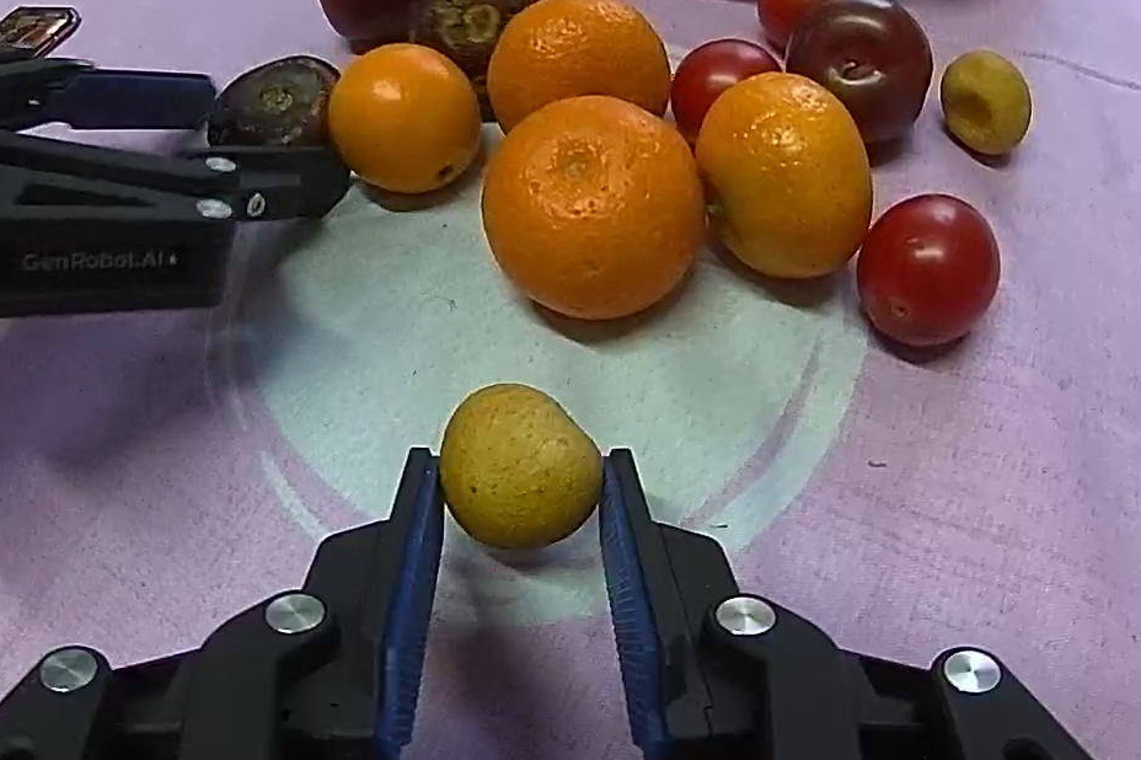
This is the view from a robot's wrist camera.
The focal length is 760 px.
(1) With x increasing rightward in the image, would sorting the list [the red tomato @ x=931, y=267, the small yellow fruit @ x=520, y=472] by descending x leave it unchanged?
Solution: yes
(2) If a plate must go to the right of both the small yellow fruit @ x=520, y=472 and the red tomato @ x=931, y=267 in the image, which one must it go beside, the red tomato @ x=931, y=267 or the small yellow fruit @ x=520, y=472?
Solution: the red tomato
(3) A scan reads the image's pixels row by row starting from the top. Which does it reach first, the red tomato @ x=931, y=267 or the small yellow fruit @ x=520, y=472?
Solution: the red tomato
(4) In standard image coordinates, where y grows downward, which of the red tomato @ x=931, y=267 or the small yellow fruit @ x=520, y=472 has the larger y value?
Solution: the small yellow fruit
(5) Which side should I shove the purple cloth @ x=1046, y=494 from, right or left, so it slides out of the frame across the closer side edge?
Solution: left
